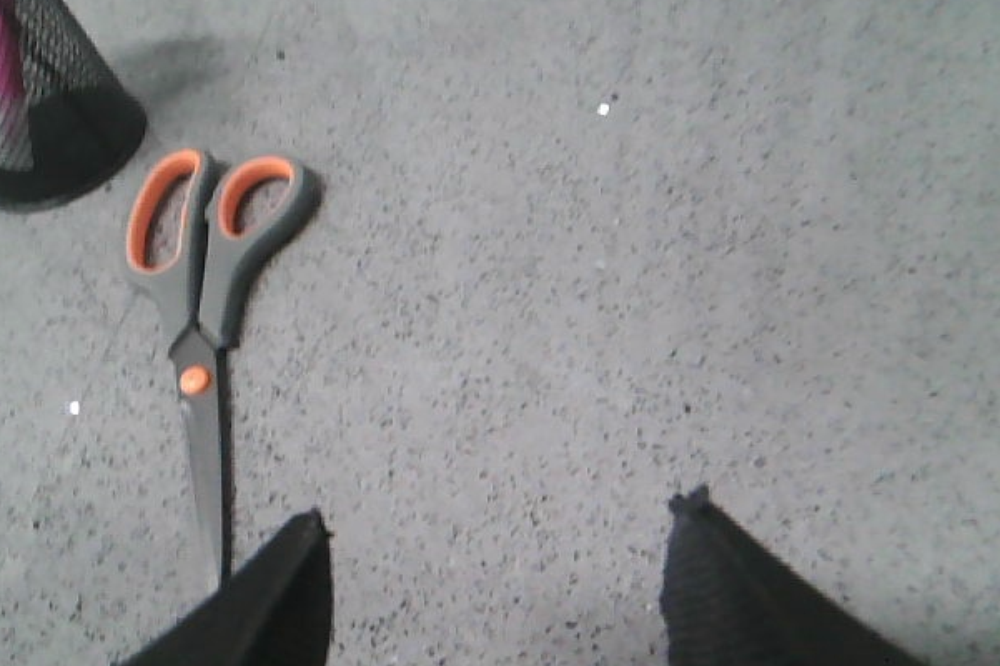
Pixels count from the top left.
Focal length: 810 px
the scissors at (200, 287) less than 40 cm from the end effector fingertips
yes
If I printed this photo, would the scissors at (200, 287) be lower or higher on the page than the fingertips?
higher
